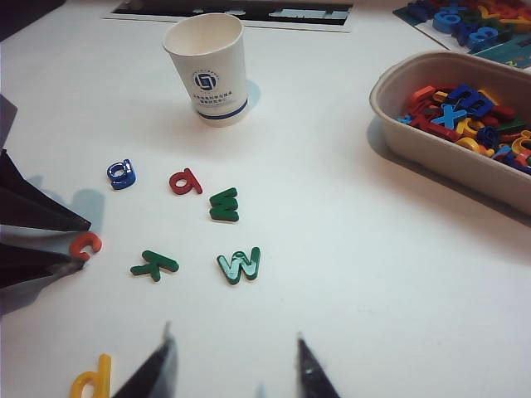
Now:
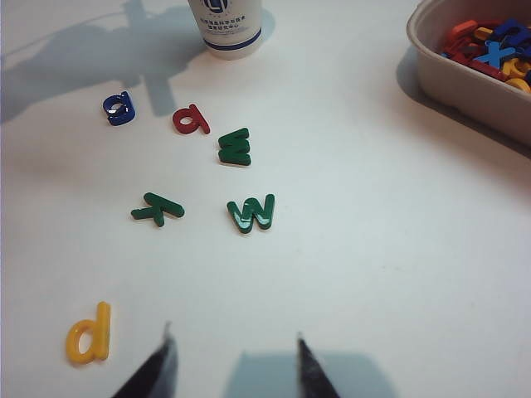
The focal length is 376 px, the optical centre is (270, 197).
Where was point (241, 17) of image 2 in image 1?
[229, 92]
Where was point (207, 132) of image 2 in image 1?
[200, 192]
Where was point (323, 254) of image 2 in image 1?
[305, 301]
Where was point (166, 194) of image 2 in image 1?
[162, 251]
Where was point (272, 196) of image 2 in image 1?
[258, 248]
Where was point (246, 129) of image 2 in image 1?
[234, 189]
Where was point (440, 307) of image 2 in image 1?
[411, 347]
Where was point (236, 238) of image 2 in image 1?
[225, 289]
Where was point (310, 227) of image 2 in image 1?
[292, 277]
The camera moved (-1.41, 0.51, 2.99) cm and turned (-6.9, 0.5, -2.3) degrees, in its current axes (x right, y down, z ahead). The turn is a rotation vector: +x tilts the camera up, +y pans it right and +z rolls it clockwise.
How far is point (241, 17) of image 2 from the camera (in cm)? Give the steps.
Match in image 1: (229, 92)
Lens distortion: small
Without the rotation = (229, 92) rotated by (6.9, -0.5, 2.3) degrees = (229, 39)
Disparity in y = 39 - 17 = 22 px
Pixels from centre = 39 - 197 = -158 px
Depth = (focal length * move down - pixels from centre * move ahead) / disparity = (376 * 0.51 - (-158) * 2.99) / 22 = (191.76 - (-472.42)) / 22 = 664.18 / 22 = 30.2 cm
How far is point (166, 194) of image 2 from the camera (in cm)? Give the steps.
Match in image 1: (162, 251)
Lens distortion: small
Without the rotation = (162, 251) rotated by (6.9, -0.5, 2.3) degrees = (158, 201)
Disparity in x = 158 - 166 = -8 px, too small to triangulate
Estimated depth ≈ 26.9 cm
